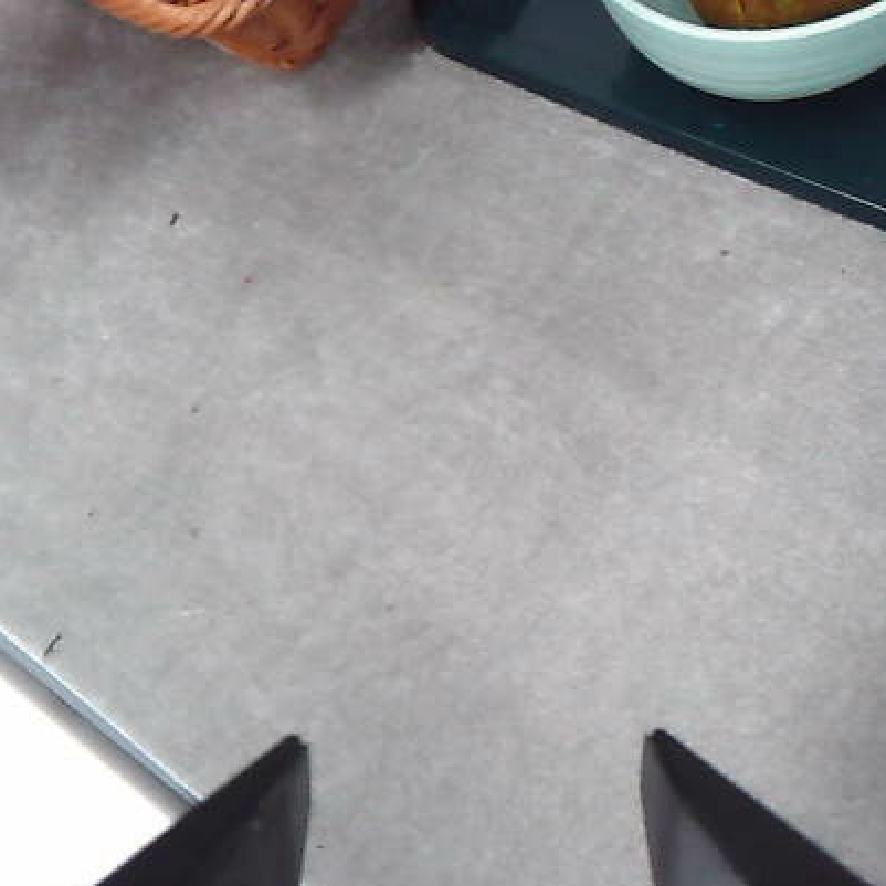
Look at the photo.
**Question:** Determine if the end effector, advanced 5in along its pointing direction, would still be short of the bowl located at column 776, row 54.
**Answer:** yes

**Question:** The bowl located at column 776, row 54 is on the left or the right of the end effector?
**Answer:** right

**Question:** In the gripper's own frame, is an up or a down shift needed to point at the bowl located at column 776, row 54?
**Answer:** up

